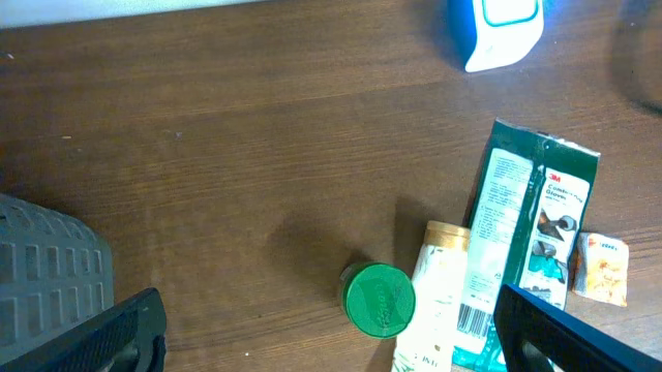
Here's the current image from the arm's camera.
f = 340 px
Which side of the fingers is the round green-lidded container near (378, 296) on, and how far over? Answer in centimetres.
4.3 cm right
teleop check: sideways distance from claw to the grey basket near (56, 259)? Answer in centimetres.
21.3 cm left
Please estimate how far the grey basket lies ahead of the gripper tips along its pointing axis. Answer in centimetres.
13.5 cm
Am I, at my fingertips, closer than 20 cm to the packet near (601, 278)? Answer yes or no.
No
